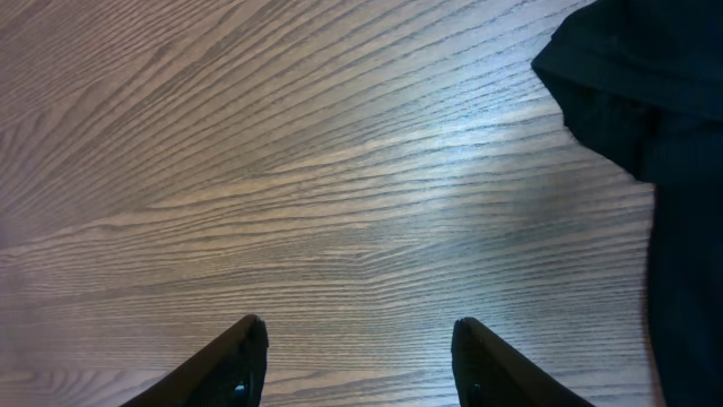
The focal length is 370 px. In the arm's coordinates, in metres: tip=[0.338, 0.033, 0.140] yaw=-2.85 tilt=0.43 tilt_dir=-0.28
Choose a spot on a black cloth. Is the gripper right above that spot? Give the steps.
Black cloth: pixel (628, 66)
Going straight down, the gripper lands at: (444, 213)
Gap right in the picture ≈ 0.083 m
Gap up in the picture ≈ 0.082 m
Picture right, in the arm's axes = (cos(yaw), sin(yaw)) = (cos(-2.85), sin(-2.85)) = (-0.958, -0.287)
Picture up, in the arm's axes = (-sin(yaw), cos(yaw)) = (0.287, -0.958)
Move = gap right × picture right + gap up × picture up = 0.083 × (-0.958, -0.287) + 0.082 × (0.287, -0.958) = (-0.056, -0.102) m
New position = tip + move = (0.338, 0.033) + (-0.056, -0.102) = (0.282, -0.069) m
Distance to move = √((-0.056)² + (-0.102)²) = 0.116 m
Lined up (within 0.02 m)? 0.116 ≥ 0.02, so no
